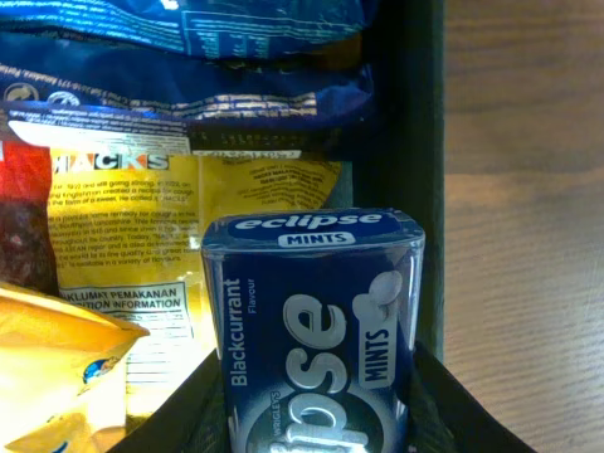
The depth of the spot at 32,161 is 13 cm.
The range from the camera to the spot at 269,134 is 11 cm.
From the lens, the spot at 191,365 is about 12 cm away.
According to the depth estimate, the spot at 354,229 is 7 cm from the camera.
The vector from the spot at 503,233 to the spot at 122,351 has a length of 18 cm.
